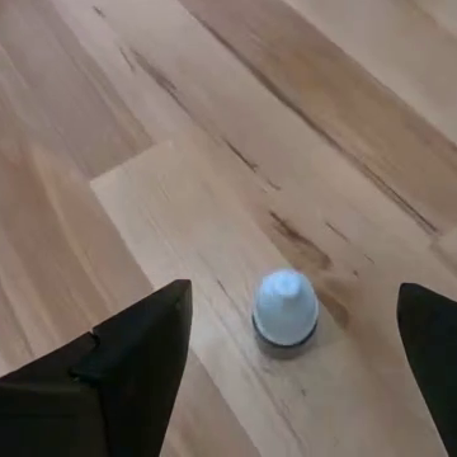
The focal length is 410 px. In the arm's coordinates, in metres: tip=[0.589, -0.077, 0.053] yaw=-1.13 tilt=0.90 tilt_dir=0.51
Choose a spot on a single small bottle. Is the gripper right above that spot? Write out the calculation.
Single small bottle: at (284, 309)
Going straight down, the gripper lands at: (303, 303)
Offset right in the picture ≈ -0.004 m
Offset up in the picture ≈ -0.005 m
Picture right, in the arm's axes = (cos(yaw), sin(yaw)) = (cos(-1.13), sin(-1.13)) = (0.427, -0.904)
Picture up, in the arm's axes = (-sin(yaw), cos(yaw)) = (0.904, 0.427)
Move = offset right · picture right + offset up · picture up = -0.004 · (0.427, -0.904) + (-0.005) · (0.904, 0.427) = (-0.006, 0.001) m
Target = tip + move = (0.589, -0.077) + (-0.006, 0.001) = (0.583, -0.076) m
Distance to move = √((-0.006)² + 0.001²) = 0.006 m
Lined up (within 0.02 m)? 0.006 < 0.02, so yes
